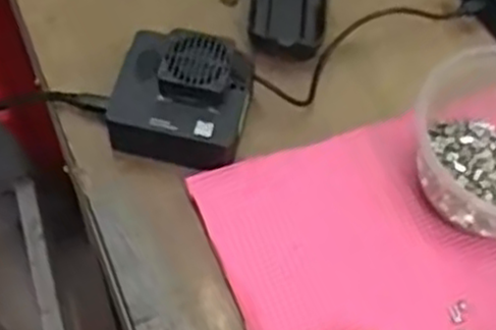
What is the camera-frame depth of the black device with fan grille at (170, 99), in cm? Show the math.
Edge pixels: (107, 101), (250, 100)
Physical size across the view ≈ 8.8 cm
Size in the image = √((250 - 107)² + (101 - 100)²) = 143 px
Focal length ≈ 750 px
Distance from the camera = focal length · physical size / size in the image = 750 · 8.8 / 143 = 46.2 cm
